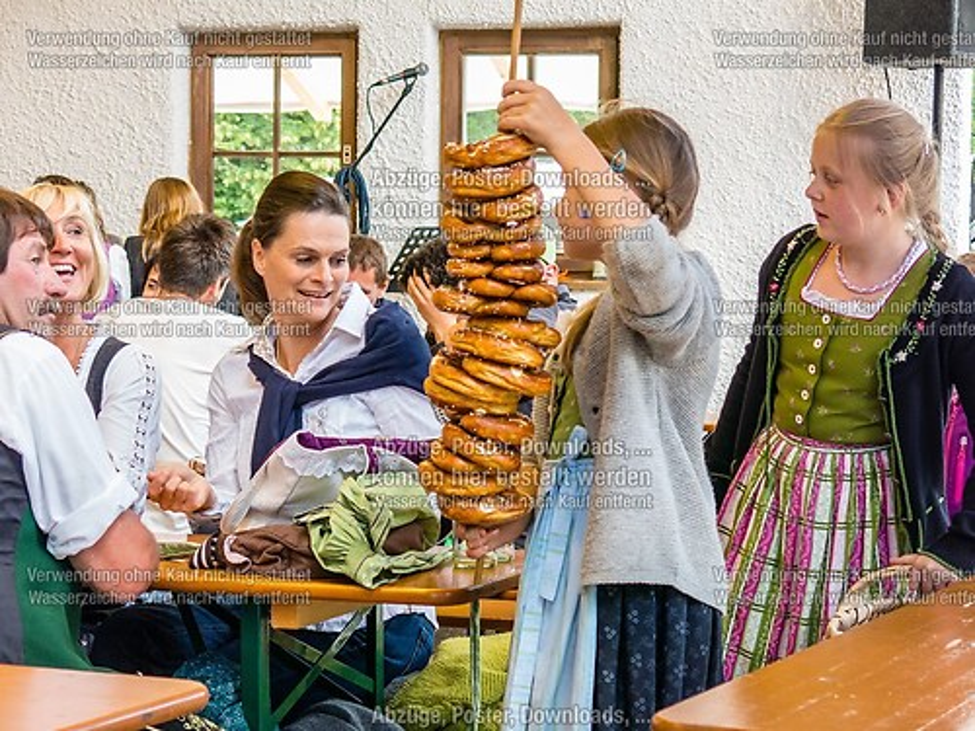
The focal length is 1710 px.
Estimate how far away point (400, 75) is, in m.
6.629
